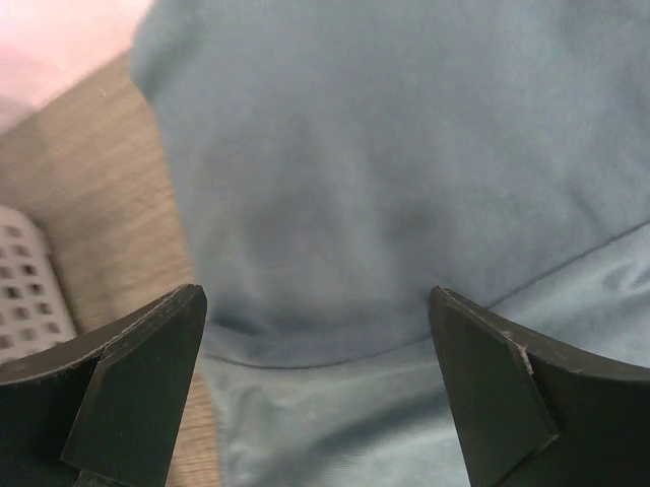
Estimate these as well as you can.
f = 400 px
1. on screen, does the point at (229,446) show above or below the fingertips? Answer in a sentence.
In the camera image, the point at (229,446) is below the fingertips.
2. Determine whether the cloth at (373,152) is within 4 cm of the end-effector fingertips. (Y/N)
N
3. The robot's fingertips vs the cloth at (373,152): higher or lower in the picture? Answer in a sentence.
The robot's fingertips are lower in the picture.
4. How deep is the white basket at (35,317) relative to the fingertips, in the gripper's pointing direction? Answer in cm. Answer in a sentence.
For the fingertips to be even with the white basket, the arm must advance 1.7 cm.
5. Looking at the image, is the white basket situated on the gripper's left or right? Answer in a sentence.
With the gripper as reference, the white basket sits to the left.
